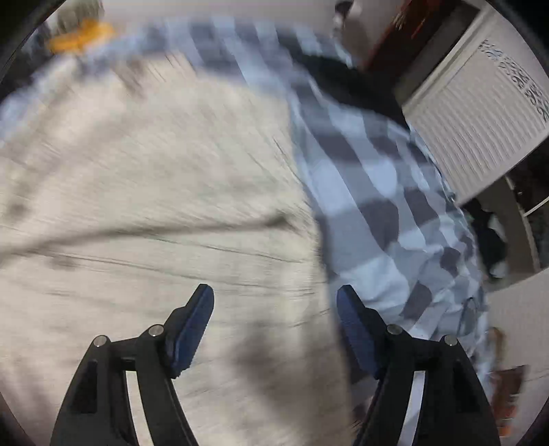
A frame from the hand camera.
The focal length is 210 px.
> For the spot at pixel (200, 104) and the spot at pixel (338, 364), whose distance to the camera is larger?
spot at pixel (200, 104)
> Could you estimate how much farther the spot at pixel (292, 127) is from the camera than the spot at pixel (213, 232) in centimeters? Just the number.
10.9
> For this image, determine the depth of the spot at pixel (398, 223). Report lengths in centimeters. Just the number.
31.3
